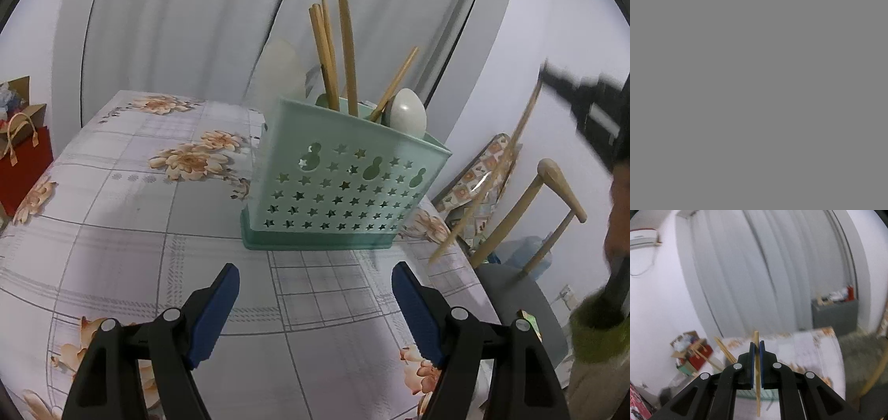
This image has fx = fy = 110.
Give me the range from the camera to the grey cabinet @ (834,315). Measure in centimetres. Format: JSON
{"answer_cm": 88.5}

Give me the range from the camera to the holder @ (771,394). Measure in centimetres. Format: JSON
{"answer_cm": 23.9}

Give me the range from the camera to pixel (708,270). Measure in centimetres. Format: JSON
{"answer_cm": 124.2}

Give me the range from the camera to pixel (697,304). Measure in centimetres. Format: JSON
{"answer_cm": 120.2}

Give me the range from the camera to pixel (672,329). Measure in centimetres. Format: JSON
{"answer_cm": 125.6}

